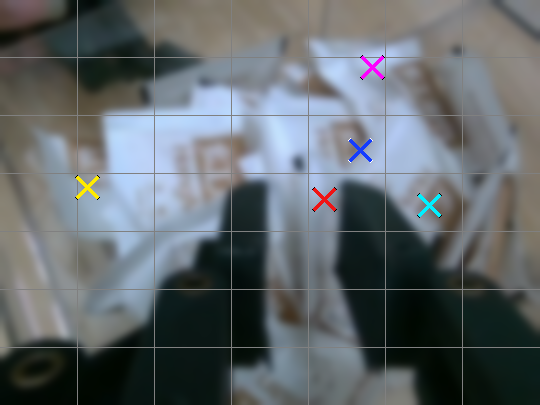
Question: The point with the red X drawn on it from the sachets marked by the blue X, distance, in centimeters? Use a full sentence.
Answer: The distance from the point with the red X drawn on it to the sachets marked by the blue X is 4.1 cm.

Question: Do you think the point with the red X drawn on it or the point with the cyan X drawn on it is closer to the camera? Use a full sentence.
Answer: The point with the red X drawn on it and the point with the cyan X drawn on it differ in depth, and the closer of them is the point with the red X drawn on it.

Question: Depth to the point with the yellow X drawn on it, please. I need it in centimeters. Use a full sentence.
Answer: The point with the yellow X drawn on it has a depth from the camera of 15.0 cm.

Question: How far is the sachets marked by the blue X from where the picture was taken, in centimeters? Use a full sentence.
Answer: Along the camera's viewing axis, the sachets marked by the blue X is 16.0 cm out.

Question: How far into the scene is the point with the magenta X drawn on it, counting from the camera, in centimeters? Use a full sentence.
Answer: The point with the magenta X drawn on it is at a depth of 18.0 cm.

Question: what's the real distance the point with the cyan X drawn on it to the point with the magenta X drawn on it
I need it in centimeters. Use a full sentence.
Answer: The 3D distance between the point with the cyan X drawn on it and the point with the magenta X drawn on it comes to 6.6 cm.

